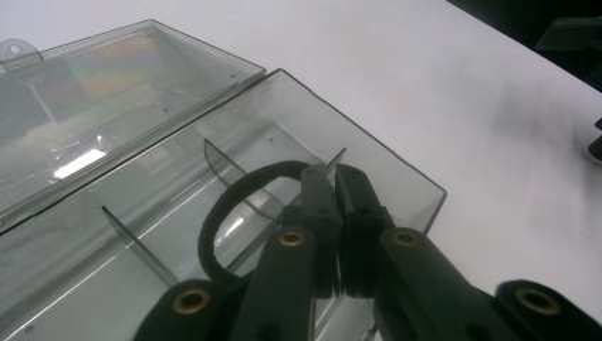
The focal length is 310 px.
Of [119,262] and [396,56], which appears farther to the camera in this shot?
[396,56]

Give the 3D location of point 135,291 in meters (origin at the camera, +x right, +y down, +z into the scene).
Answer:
(-0.076, 0.056, 0.140)

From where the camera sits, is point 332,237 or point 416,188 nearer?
point 332,237

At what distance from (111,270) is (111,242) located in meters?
0.014

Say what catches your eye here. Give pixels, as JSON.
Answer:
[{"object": "clear smoky plastic compartment box", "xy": [398, 166]}]

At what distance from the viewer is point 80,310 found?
0.131m

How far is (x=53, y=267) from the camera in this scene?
134 millimetres

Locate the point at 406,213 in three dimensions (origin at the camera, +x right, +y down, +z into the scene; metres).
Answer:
(0.067, 0.027, 0.194)

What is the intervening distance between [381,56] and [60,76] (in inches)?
10.55

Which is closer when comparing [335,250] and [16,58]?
[335,250]

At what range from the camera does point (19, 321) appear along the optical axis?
0.406 ft

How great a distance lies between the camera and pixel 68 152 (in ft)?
0.550

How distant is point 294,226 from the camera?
0.251ft

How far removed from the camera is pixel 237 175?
0.168m

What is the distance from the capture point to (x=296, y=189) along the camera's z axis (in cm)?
19.5

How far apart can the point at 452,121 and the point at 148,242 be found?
26.3 centimetres

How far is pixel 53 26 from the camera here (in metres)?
0.218

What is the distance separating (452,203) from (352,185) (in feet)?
0.548
